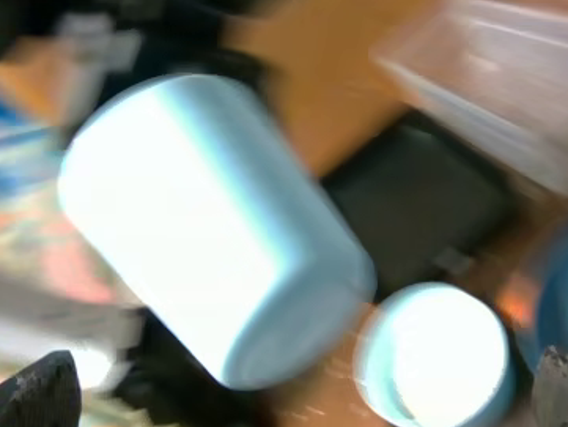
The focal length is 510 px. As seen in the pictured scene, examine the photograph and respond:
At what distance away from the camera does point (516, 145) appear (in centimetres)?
46.5

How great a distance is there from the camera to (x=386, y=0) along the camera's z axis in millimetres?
968

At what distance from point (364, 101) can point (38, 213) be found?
63.5 centimetres

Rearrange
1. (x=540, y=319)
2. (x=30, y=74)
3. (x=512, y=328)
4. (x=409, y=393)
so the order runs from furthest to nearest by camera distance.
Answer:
(x=30, y=74), (x=409, y=393), (x=512, y=328), (x=540, y=319)

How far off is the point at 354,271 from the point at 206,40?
0.138 metres

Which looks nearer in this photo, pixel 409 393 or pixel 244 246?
pixel 244 246

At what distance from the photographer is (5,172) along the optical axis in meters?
0.931

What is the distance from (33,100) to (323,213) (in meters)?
0.861

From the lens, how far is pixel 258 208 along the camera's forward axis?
0.142 metres

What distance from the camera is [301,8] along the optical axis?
0.938m

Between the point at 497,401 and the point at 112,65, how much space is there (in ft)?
1.121

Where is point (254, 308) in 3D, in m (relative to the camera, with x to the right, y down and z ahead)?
(-0.008, 0.025, 0.137)

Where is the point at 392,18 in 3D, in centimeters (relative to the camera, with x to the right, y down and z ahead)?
(21.3, -38.2, 98.0)

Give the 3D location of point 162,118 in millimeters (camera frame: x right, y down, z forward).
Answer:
(-36, -28, 154)

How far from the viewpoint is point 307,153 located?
841mm

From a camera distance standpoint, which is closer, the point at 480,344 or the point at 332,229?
the point at 332,229

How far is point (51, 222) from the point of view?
39.07 inches

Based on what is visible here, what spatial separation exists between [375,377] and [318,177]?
1.084 feet

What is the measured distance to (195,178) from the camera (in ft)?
0.483

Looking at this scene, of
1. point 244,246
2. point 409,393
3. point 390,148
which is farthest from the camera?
point 390,148

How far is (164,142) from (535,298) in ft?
1.096

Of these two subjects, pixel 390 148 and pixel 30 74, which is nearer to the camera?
pixel 390 148

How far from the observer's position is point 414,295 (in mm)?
445
